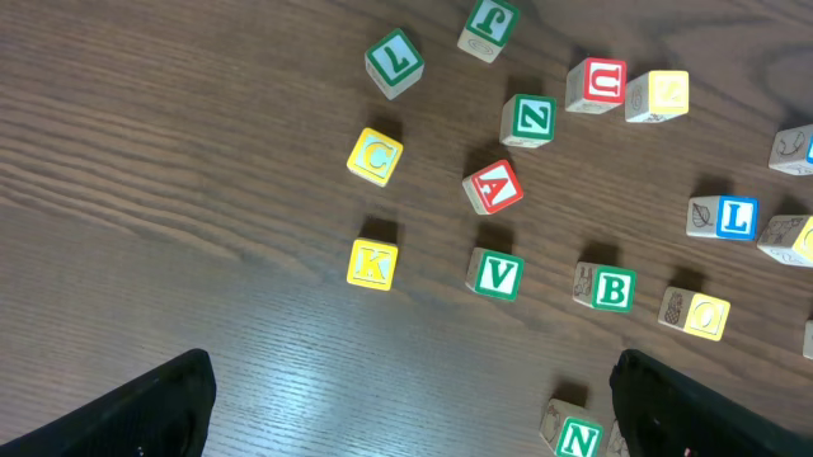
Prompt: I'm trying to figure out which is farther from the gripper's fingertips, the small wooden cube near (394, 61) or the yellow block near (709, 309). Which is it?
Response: the yellow block

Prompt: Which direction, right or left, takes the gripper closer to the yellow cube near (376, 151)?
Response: left

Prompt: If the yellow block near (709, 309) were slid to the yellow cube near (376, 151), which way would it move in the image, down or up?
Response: up

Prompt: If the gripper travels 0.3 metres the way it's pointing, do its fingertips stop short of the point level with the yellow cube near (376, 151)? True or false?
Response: false

